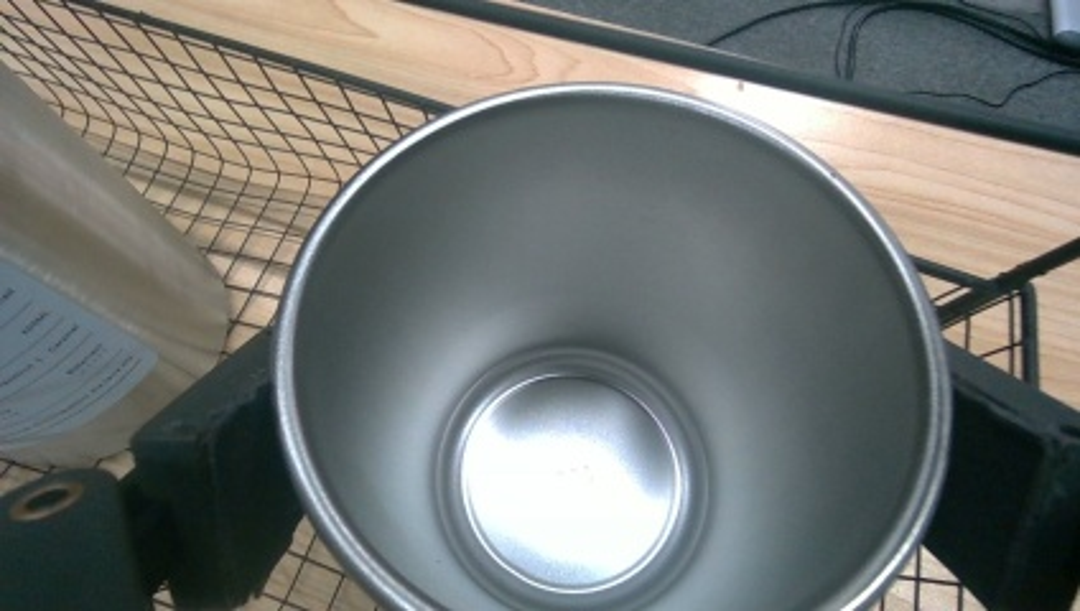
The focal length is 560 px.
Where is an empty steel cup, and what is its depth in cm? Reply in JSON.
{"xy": [612, 357], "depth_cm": 11.4}
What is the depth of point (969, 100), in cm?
113.7
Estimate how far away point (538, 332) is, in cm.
11.0
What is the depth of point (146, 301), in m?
0.156
